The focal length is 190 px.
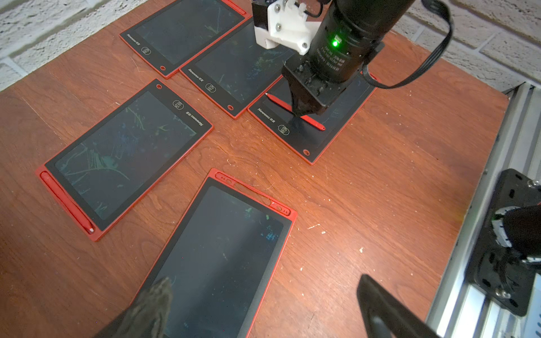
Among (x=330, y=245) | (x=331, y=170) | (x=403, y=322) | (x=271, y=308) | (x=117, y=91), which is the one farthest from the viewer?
(x=117, y=91)

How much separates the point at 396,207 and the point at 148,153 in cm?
37.8

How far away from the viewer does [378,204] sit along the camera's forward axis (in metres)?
0.28

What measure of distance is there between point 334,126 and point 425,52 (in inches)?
10.34

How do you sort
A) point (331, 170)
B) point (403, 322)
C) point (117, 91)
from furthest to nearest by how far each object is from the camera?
point (117, 91), point (331, 170), point (403, 322)

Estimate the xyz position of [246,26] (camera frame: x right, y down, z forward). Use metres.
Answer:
(-0.040, -0.275, 0.377)

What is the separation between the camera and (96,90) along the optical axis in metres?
0.32

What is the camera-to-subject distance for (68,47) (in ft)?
1.17

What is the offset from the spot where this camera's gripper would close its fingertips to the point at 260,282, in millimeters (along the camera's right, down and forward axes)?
(-8, 79, 146)

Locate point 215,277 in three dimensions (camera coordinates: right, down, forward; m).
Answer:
(-0.065, 0.123, 0.240)

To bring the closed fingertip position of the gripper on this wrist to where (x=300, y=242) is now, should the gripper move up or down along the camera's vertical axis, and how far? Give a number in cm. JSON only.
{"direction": "down", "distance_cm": 3.7}

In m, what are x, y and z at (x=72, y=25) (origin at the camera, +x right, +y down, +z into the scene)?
(-0.357, -0.256, 0.348)

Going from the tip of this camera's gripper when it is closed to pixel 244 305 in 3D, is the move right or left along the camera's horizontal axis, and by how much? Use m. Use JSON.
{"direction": "left", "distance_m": 0.027}

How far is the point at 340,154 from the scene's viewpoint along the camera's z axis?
30.1cm

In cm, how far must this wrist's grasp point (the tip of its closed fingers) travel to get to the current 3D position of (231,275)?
16.9

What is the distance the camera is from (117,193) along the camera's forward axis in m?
0.27

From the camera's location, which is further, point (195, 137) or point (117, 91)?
point (117, 91)

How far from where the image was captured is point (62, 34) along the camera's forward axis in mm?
343

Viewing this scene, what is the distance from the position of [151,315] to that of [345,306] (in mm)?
240

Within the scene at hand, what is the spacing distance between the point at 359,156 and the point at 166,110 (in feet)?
1.05

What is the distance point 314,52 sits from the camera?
19.9 cm

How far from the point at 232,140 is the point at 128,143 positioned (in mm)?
159

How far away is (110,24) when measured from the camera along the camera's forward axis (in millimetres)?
367

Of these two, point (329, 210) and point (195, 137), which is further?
point (195, 137)

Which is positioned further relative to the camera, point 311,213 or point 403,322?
point 311,213

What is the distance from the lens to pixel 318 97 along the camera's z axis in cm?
21.1

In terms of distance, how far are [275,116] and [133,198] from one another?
24.0 cm
